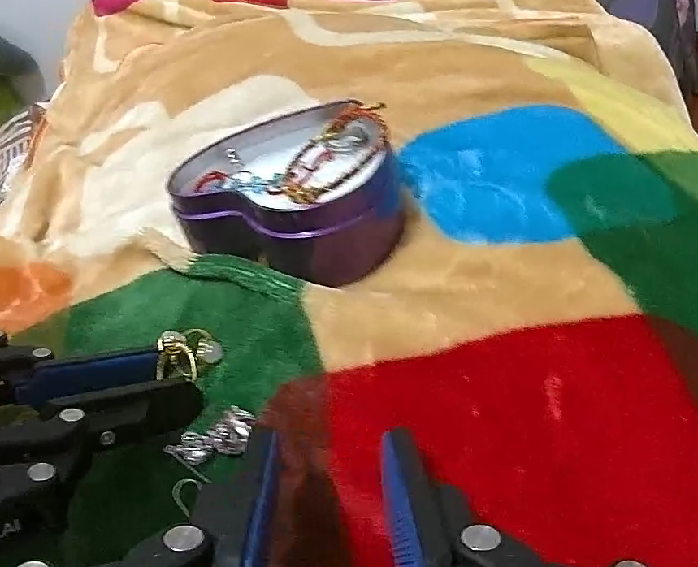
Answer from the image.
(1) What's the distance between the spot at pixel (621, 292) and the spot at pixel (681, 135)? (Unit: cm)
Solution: 14.4
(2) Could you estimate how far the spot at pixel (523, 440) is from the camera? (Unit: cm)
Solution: 12.2
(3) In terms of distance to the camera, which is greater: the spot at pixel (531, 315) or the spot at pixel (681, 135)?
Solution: spot at pixel (681, 135)
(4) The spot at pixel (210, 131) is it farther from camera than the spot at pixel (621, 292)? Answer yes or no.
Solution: Yes.
